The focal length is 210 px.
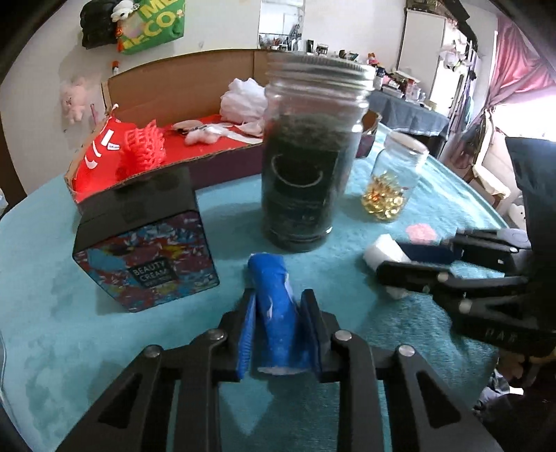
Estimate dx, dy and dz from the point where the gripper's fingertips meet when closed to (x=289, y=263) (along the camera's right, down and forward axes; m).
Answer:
(0.008, -0.019, 0.019)

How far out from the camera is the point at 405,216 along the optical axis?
0.195 metres

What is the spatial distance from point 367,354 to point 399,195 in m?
0.150

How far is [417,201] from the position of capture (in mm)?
217

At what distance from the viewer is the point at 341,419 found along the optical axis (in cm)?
4.4

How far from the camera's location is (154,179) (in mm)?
97

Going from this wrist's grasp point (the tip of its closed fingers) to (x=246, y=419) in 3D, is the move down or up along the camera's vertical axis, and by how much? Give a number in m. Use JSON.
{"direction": "down", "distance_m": 0.057}

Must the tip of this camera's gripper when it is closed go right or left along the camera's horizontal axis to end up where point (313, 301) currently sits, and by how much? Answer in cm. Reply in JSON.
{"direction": "right", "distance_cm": 1.8}

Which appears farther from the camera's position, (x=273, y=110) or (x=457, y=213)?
(x=457, y=213)

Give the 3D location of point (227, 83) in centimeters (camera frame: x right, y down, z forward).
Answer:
(-10.0, -30.7, 32.2)

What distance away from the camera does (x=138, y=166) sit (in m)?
0.180

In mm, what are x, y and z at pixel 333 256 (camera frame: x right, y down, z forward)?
(41, 11, 156)

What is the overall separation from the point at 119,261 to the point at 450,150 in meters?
2.859

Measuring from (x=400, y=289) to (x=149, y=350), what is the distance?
0.147 m

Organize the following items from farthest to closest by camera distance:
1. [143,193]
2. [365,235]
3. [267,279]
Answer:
[365,235], [267,279], [143,193]

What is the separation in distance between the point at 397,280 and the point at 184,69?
438 mm

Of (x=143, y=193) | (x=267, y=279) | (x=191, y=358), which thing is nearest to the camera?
(x=191, y=358)

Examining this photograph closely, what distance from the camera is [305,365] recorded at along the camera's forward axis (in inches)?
3.75

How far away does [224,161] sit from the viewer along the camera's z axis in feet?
0.587

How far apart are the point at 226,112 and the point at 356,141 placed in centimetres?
29.6

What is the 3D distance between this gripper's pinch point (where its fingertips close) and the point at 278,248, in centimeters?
4.0

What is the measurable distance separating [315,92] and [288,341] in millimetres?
118

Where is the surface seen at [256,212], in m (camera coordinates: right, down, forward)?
(-0.018, -0.024, 0.181)

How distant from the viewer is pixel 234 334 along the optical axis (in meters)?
0.081

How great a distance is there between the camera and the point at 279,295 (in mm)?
113

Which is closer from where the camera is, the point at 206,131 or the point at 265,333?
the point at 265,333

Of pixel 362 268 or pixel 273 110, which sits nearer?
pixel 273 110
